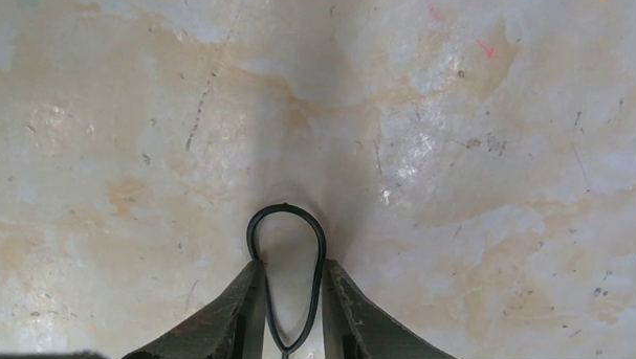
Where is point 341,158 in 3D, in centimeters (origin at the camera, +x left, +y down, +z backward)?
(-0.7, -0.6, -13.6)

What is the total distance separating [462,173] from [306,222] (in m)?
0.05

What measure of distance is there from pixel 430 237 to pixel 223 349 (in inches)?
3.41

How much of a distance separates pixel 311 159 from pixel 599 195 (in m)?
0.09

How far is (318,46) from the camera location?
0.12 m

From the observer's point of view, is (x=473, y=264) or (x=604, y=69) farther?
(x=473, y=264)

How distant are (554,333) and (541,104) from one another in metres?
0.08

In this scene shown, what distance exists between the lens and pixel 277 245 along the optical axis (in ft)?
0.48

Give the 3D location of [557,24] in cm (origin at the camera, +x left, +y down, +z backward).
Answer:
(-6.3, -4.0, -12.2)

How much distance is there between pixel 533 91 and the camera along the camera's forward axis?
0.13 meters

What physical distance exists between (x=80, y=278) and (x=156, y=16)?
9.3 cm

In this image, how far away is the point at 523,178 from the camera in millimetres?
137

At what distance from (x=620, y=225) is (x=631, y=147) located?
0.085 ft

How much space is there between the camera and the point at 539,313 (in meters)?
0.15

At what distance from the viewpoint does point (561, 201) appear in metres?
0.14

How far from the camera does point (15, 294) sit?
155 millimetres

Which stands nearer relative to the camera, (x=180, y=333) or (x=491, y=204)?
(x=180, y=333)

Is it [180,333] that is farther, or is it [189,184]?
[189,184]

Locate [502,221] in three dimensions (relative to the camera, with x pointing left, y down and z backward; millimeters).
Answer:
(-58, 13, -143)

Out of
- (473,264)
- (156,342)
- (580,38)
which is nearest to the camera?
(156,342)

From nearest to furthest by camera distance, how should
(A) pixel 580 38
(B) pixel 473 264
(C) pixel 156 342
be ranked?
1. (C) pixel 156 342
2. (A) pixel 580 38
3. (B) pixel 473 264

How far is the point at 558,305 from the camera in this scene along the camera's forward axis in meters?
0.15

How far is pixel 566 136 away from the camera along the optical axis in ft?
0.43
